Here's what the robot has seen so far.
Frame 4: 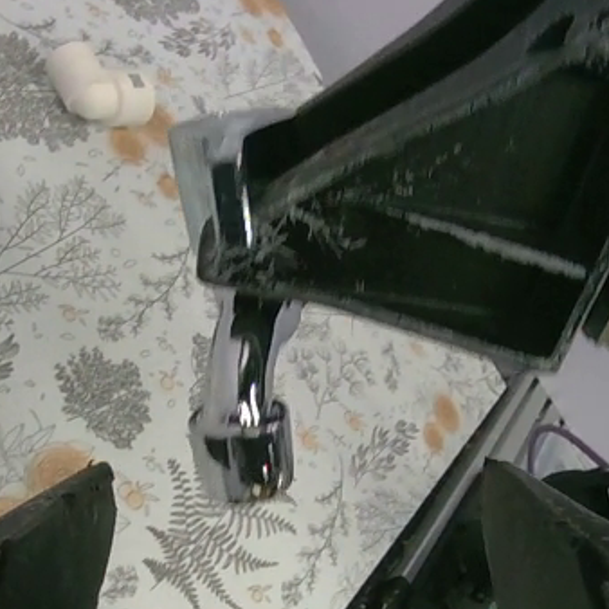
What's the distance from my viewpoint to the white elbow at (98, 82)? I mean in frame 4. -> ~17.7 inches
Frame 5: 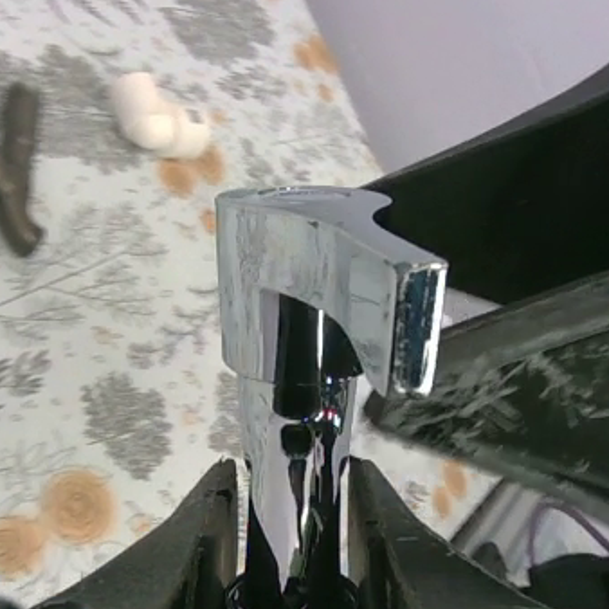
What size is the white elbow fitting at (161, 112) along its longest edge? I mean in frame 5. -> ~2.9 inches
